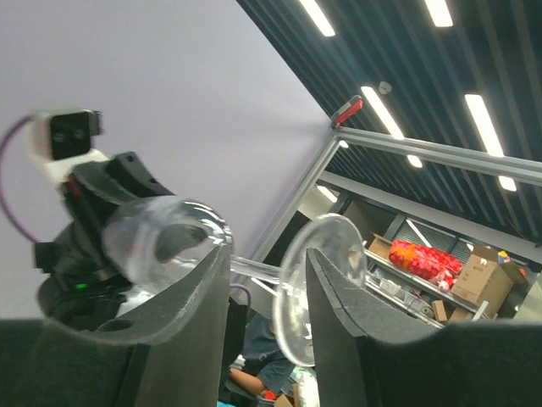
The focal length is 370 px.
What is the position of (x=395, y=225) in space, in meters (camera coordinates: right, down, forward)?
(1.612, 0.291, 4.660)

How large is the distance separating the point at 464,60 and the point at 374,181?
2.940 meters

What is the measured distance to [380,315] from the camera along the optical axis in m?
0.079

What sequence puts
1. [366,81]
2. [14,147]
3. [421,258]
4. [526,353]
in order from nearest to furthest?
[526,353] < [14,147] < [366,81] < [421,258]

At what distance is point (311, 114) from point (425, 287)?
3517mm

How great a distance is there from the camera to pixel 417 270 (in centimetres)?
402.5

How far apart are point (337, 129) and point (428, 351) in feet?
3.430

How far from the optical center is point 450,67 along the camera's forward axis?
238.7cm

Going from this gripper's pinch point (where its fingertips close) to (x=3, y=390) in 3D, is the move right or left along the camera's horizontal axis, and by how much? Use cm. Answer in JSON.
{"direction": "left", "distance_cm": 2.1}

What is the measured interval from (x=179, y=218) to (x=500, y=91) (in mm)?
2625

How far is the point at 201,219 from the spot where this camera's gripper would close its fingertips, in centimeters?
14.0

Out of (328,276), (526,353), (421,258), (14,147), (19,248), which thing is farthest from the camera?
(421,258)

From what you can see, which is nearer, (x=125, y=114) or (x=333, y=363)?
(x=333, y=363)

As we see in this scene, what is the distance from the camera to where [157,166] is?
798mm

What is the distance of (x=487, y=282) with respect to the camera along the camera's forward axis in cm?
355.6

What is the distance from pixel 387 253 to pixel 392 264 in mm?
212

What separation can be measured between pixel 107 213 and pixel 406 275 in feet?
13.855

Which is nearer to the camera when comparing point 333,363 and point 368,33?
point 333,363

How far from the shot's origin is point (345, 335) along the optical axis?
0.228ft

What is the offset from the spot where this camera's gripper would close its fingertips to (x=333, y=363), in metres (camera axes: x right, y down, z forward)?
(0.015, 0.016, -0.067)

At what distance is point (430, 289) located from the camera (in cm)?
386.5

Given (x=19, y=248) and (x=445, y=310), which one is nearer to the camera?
(x=19, y=248)

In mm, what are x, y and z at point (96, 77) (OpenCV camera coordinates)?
(-328, -237, 686)

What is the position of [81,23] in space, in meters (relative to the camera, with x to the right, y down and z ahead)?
(-0.338, -0.321, 0.648)

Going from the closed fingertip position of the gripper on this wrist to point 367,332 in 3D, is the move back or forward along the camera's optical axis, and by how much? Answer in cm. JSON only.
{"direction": "back", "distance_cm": 8.2}

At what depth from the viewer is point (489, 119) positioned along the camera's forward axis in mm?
2454

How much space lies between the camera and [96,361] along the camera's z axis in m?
0.043
